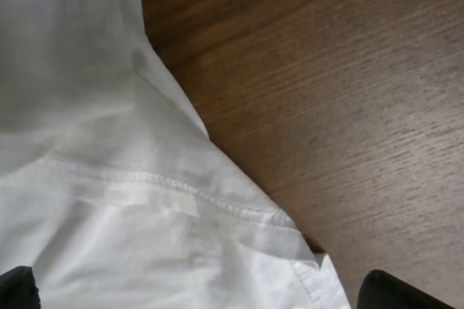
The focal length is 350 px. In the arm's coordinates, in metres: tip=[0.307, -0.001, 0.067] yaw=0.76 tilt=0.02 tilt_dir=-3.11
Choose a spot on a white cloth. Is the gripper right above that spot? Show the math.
White cloth: pixel (100, 197)
Where the gripper would land: (201, 168)
Offset right in the picture ~ -0.050 m
Offset up in the picture ~ -0.018 m
Picture right, in the arm's axes = (cos(yaw), sin(yaw)) = (cos(0.76), sin(0.76)) = (0.725, 0.689)
Picture up, in the arm's axes = (-sin(yaw), cos(yaw)) = (-0.689, 0.725)
Move = offset right * picture right + offset up * picture up = -0.050 * (0.725, 0.689) + (-0.018) * (-0.689, 0.725) = (-0.024, -0.048) m
New position = tip + move = (0.307, -0.001) + (-0.024, -0.048) = (0.283, -0.049) m
Distance to move = sqrt((-0.024)**2 + (-0.048)**2) = 0.054 m
Lined up (within 0.02 m)? 0.054 >= 0.02, so no
